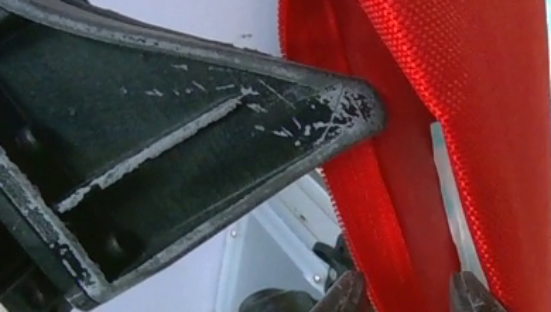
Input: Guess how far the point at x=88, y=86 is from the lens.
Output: 15.3 centimeters
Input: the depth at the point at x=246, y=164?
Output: 15.8 centimeters
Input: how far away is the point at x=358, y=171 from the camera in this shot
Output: 16.6 centimeters
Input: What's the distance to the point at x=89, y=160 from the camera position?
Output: 15.6 centimeters
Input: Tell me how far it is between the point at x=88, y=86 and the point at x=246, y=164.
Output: 3.9 centimeters
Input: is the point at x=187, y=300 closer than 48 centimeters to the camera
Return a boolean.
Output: false
